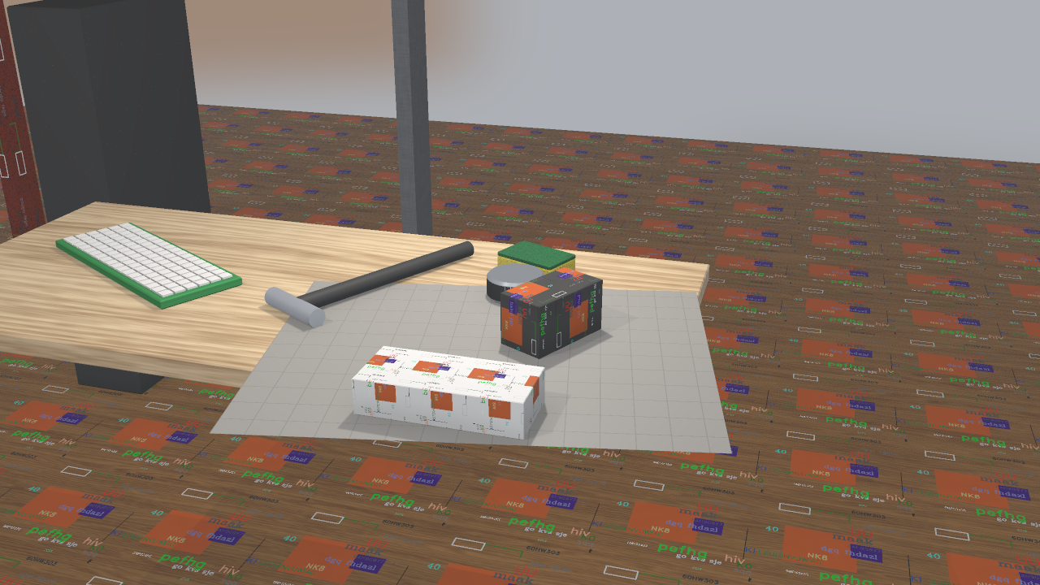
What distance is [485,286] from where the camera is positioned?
1.516 m

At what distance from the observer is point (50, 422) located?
9.319ft

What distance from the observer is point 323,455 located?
268.0 centimetres

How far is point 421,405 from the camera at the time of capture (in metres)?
1.132

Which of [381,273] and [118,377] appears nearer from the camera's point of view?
[381,273]

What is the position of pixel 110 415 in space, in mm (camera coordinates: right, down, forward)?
(-1157, 348, 2874)

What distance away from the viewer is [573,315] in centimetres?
132.0

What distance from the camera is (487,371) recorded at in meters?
1.161

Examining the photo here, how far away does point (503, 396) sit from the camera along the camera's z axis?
1.108 m

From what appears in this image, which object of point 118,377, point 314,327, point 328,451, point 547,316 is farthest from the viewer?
point 118,377

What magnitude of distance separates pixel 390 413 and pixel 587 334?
32.3cm

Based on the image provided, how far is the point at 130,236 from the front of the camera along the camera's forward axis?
1668 mm

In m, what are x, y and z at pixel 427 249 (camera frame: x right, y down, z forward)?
(-0.151, -0.071, 1.664)

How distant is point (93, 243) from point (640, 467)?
59.08 inches

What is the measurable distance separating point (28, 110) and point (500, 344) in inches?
77.55

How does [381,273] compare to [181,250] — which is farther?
[181,250]

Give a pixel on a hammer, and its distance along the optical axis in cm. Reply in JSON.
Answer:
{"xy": [359, 285], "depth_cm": 147.1}

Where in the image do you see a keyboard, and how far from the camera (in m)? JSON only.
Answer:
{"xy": [149, 265], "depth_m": 1.550}

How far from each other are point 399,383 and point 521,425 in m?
0.145
